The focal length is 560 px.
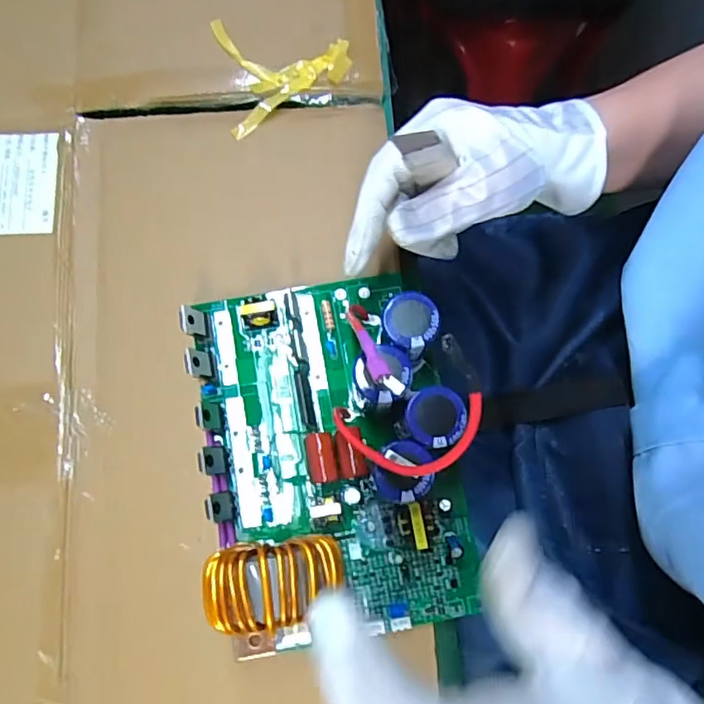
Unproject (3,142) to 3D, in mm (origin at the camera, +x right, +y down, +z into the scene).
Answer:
(-222, -133, 365)

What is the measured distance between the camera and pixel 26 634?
0.301m

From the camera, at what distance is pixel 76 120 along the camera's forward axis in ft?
1.217

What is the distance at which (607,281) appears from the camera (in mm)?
425

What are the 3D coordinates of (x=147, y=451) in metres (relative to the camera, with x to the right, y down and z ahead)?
(-0.118, 0.058, 0.324)

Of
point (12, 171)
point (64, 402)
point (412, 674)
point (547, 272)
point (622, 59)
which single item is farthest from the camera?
point (622, 59)

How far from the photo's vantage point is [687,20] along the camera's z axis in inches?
55.09

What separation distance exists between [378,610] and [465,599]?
48 mm

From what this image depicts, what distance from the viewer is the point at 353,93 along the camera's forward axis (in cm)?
37.9

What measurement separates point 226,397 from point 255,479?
0.162ft

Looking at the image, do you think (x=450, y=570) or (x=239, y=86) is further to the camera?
(x=239, y=86)

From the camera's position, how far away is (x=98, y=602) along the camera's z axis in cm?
30.4

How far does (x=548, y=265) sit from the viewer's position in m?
0.455

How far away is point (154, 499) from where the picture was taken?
0.318m

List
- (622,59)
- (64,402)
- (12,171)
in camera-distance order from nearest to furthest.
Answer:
(64,402) < (12,171) < (622,59)

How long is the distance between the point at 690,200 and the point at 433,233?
0.500 feet

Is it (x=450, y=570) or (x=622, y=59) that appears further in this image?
(x=622, y=59)

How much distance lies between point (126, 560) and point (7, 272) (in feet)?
0.616

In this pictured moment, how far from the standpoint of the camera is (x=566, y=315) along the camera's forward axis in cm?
41.7

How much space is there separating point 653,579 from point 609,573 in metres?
0.025

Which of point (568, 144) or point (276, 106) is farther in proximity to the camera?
point (276, 106)

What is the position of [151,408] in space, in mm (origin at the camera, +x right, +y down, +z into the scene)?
(-118, 34, 330)

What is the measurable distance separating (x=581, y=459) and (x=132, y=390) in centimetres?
29.4
